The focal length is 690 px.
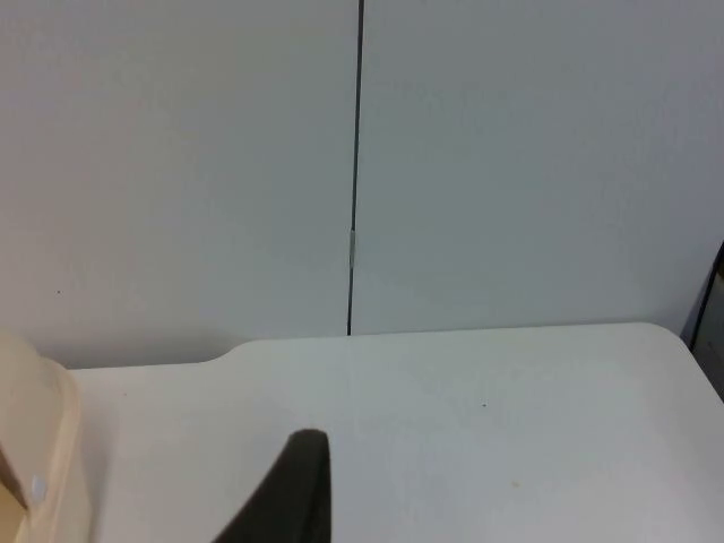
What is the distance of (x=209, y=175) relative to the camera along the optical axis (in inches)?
23.97

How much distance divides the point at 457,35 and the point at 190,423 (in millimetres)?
423

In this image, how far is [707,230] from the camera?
0.717 m

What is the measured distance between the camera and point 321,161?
60.8cm

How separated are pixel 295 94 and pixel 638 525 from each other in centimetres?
46.4

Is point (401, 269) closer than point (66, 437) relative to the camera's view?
No

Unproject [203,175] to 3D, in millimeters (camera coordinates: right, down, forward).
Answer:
(-139, -102, 608)

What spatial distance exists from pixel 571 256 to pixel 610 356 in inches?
5.03

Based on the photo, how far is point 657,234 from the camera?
0.714m

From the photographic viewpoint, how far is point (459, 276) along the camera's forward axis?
0.721 meters

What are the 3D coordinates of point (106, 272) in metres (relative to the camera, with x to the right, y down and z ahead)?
(-0.246, -0.019, 0.673)

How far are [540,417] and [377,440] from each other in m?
0.166

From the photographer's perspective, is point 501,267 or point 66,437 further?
point 501,267

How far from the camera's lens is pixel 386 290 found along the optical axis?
72.4 centimetres

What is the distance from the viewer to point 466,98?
0.581 m

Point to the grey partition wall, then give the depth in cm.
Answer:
(509, 157), 62.7 cm

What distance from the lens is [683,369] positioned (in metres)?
0.748

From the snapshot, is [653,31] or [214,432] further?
[214,432]
